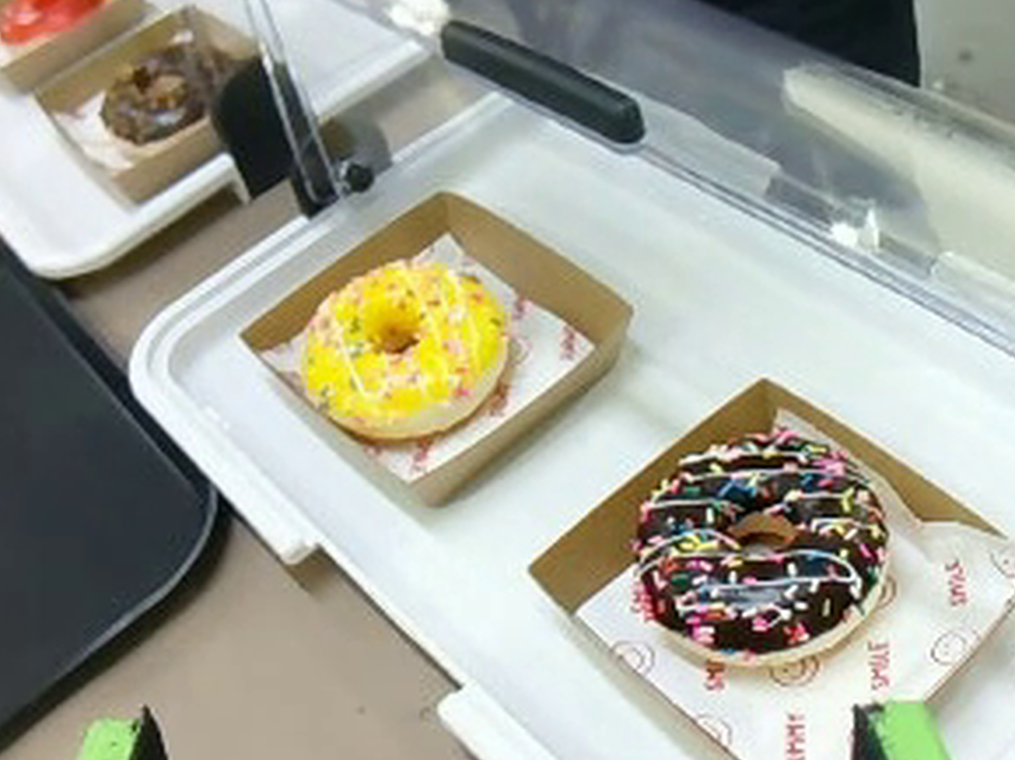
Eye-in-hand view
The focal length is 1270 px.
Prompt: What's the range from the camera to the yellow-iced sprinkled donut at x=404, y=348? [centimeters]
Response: 57.9 cm

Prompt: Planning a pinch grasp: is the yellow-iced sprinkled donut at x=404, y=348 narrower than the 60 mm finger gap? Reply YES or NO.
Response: NO

